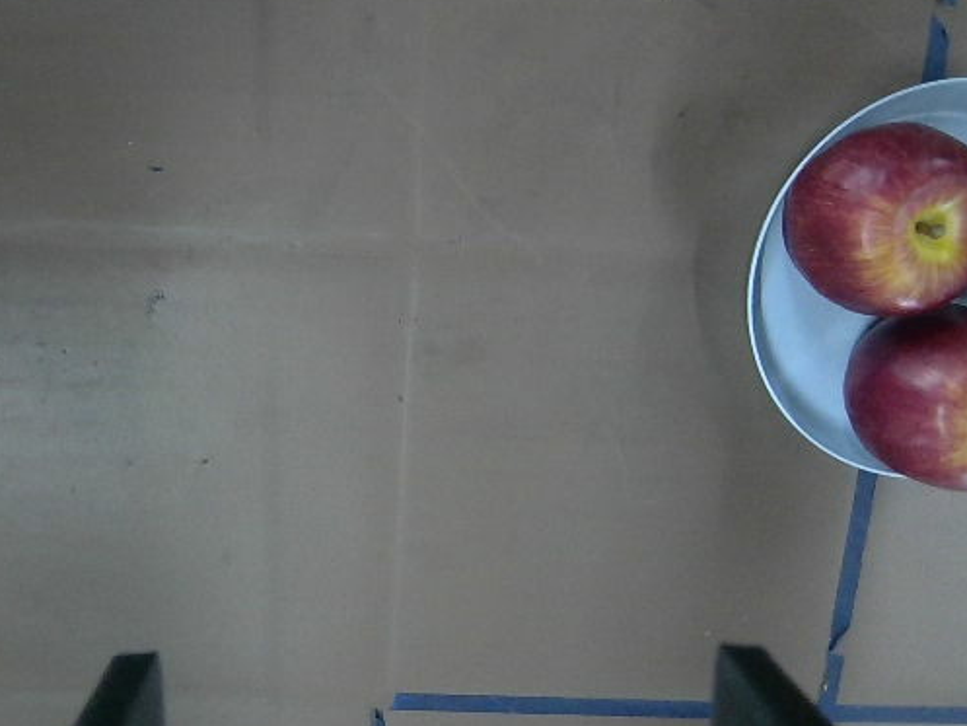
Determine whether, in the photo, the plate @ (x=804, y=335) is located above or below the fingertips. above
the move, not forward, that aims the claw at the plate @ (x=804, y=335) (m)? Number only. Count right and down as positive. [0.193, -0.035]
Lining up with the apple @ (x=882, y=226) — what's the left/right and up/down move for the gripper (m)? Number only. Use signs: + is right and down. [0.188, -0.084]
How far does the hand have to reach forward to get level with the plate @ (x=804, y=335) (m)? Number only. 0.274
